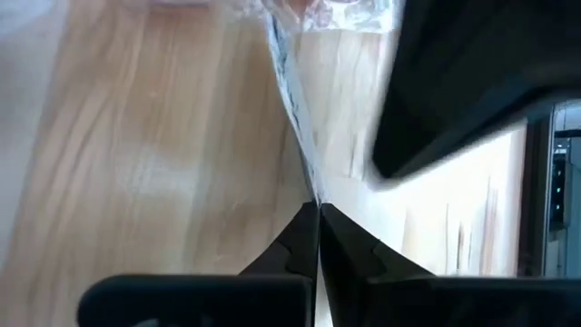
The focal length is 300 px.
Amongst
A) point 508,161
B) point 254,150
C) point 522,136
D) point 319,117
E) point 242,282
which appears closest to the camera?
point 242,282

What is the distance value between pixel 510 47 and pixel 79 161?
4.25 inches

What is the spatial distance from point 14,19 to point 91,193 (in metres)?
0.047

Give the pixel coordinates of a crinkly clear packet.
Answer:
[292,83]

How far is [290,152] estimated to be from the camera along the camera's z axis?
12.5 cm

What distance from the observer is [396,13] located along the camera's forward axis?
16.3 cm

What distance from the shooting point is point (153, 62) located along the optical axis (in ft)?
0.303

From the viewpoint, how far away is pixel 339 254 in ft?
0.242

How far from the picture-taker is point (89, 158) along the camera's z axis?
8.2cm

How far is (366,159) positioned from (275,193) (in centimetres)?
6.0

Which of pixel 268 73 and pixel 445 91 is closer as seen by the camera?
pixel 445 91

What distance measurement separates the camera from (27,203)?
74 millimetres

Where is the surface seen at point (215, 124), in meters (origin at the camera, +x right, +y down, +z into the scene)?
(-0.027, -0.014, 0.105)

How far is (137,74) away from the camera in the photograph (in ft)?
0.293

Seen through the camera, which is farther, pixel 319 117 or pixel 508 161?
pixel 508 161

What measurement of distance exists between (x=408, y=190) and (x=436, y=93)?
0.115 m

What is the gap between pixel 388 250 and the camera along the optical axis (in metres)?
0.070

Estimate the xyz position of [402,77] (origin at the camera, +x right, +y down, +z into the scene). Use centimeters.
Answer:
(3.3, -2.6, 8.7)
